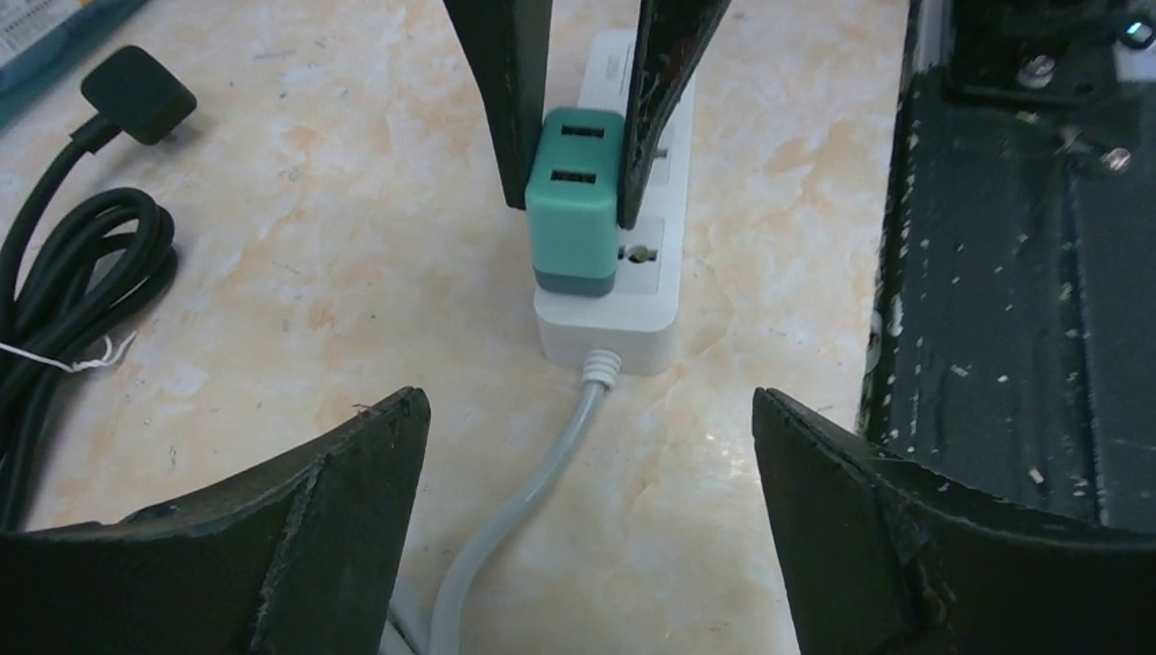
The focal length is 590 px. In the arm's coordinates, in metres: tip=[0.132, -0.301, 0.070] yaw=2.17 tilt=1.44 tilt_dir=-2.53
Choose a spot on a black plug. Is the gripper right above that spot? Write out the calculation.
Black plug: pixel (142, 101)
Going straight down, the gripper lands at: (606, 477)
Gap right in the picture ~ -0.207 m
Gap up in the picture ~ 0.169 m
Picture right, in the arm's axes = (cos(yaw), sin(yaw)) = (cos(2.17), sin(2.17)) = (-0.564, 0.826)
Picture up, in the arm's axes = (-sin(yaw), cos(yaw)) = (-0.826, -0.564)
Move = gap right * picture right + gap up * picture up = -0.207 * (-0.564, 0.826) + 0.169 * (-0.826, -0.564) = (-0.023, -0.266) m
Goal = tip + move = (0.132, -0.301) + (-0.023, -0.266) = (0.109, -0.567) m
Distance to move = sqrt((-0.023)**2 + (-0.266)**2) = 0.267 m
Lined up (within 0.02 m)? 0.267 >= 0.02, so no
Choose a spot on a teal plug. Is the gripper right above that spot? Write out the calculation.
Teal plug: pixel (571, 190)
Going straight down, the gripper lands at: (606, 477)
Gap right in the picture ~ -0.002 m
Gap up in the picture ~ 0.054 m
Picture right, in the arm's axes = (cos(yaw), sin(yaw)) = (cos(2.17), sin(2.17)) = (-0.564, 0.826)
Picture up, in the arm's axes = (-sin(yaw), cos(yaw)) = (-0.826, -0.564)
Move = gap right * picture right + gap up * picture up = -0.002 * (-0.564, 0.826) + 0.054 * (-0.826, -0.564) = (-0.043, -0.032) m
Goal = tip + move = (0.132, -0.301) + (-0.043, -0.032) = (0.089, -0.333) m
Distance to move = sqrt((-0.043)**2 + (-0.032)**2) = 0.054 m
Lined up (within 0.02 m)? 0.054 >= 0.02, so no
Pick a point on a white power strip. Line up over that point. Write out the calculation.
White power strip: pixel (623, 321)
Going straight down, the gripper lands at: (606, 477)
Gap right in the picture ~ 0.009 m
Gap up in the picture ~ 0.042 m
Picture right, in the arm's axes = (cos(yaw), sin(yaw)) = (cos(2.17), sin(2.17)) = (-0.564, 0.826)
Picture up, in the arm's axes = (-sin(yaw), cos(yaw)) = (-0.826, -0.564)
Move = gap right * picture right + gap up * picture up = 0.009 * (-0.564, 0.826) + 0.042 * (-0.826, -0.564) = (-0.040, -0.016) m
Goal = tip + move = (0.132, -0.301) + (-0.040, -0.016) = (0.092, -0.317) m
Distance to move = sqrt((-0.040)**2 + (-0.016)**2) = 0.043 m
Lined up before moving (within 0.02 m)? 0.043 >= 0.02, so no
